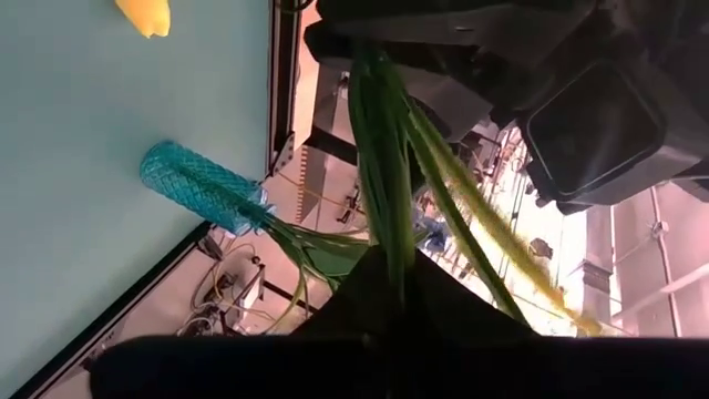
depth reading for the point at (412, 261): 3.6 inches
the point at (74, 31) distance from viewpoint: 9.3 inches
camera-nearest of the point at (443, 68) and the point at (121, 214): The point at (443, 68)
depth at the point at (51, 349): 13.6 inches
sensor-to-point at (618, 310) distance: 127.0 inches
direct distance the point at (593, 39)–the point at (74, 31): 11.9 inches
